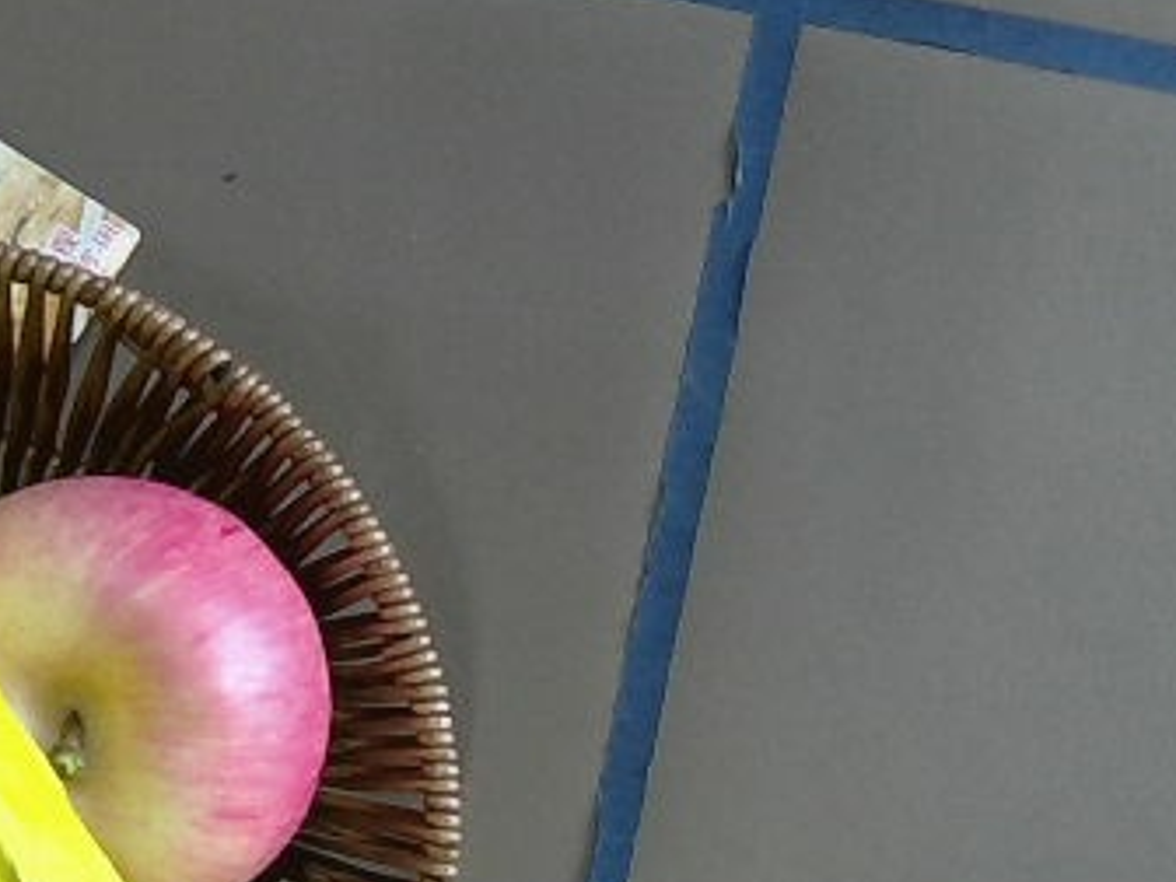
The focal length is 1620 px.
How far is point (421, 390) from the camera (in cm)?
34.9
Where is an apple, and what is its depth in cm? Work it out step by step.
Position in the image: (148, 635)
Endpoints: (56, 481), (279, 849)
Span in pixels = sqrt((279 - 56)**2 + (849 - 481)**2) = 430 px
Real span ~ 7.5 cm
Depth = focal length * real span / span in pixels = 1620 * 7.5 / 430 = 28.3 cm
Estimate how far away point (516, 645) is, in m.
0.351
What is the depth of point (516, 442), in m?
0.349
